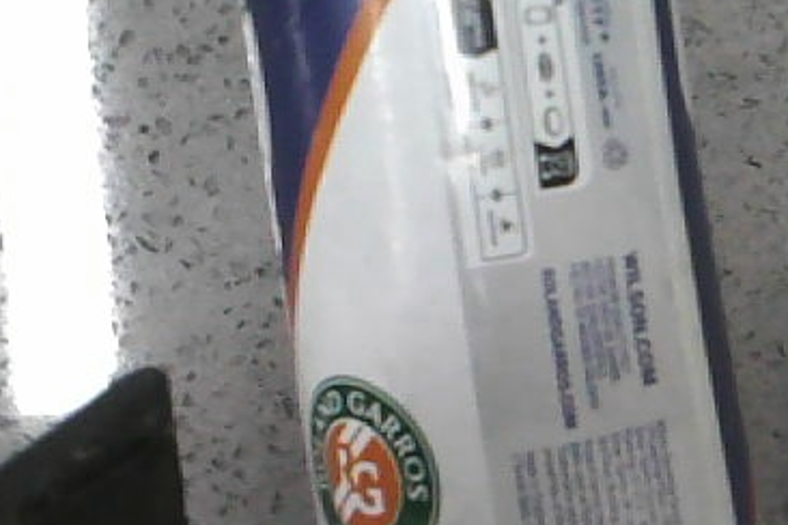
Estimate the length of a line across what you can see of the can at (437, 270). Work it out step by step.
True size ≈ 6.7 cm
Opposite edges: (287, 294), (708, 228)
Size in pixels = √((708 - 287)² + (294 - 228)²) = 426 px
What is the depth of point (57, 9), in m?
0.207
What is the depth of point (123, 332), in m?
0.206
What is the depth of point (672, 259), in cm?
16.1
